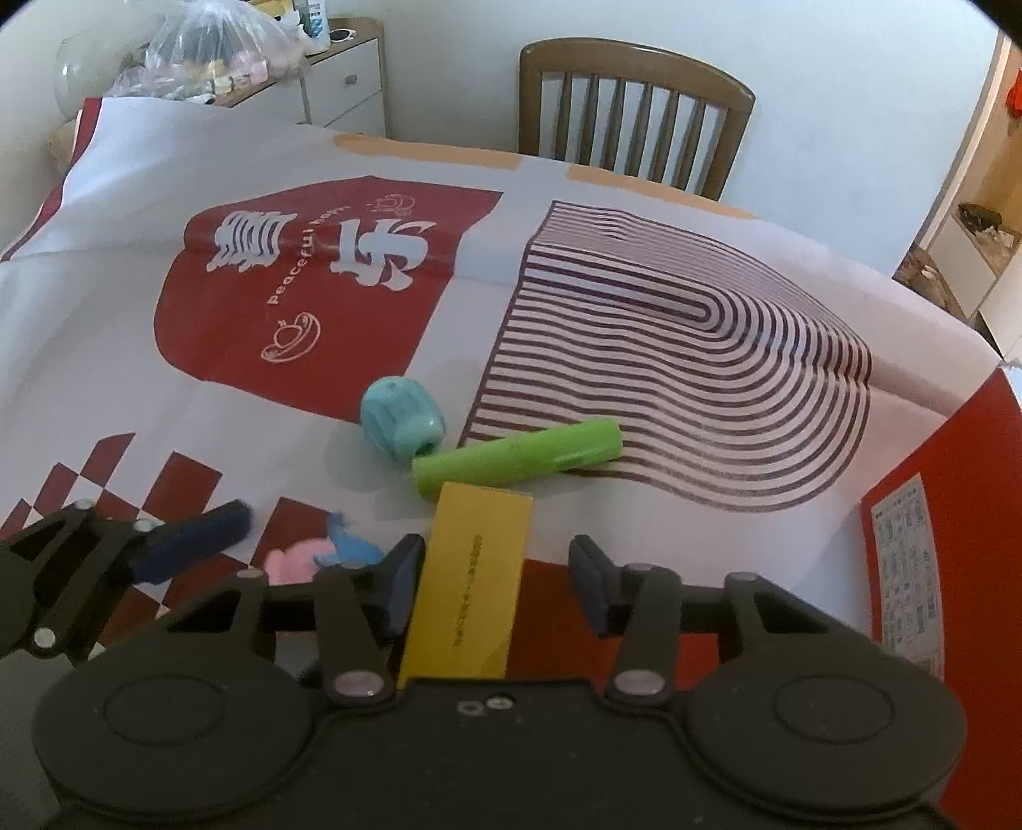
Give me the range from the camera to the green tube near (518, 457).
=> 18.0 centimetres
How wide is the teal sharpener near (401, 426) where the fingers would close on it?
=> 3.1 centimetres
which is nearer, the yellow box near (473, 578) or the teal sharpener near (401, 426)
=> The yellow box
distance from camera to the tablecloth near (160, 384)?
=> 21.5 centimetres
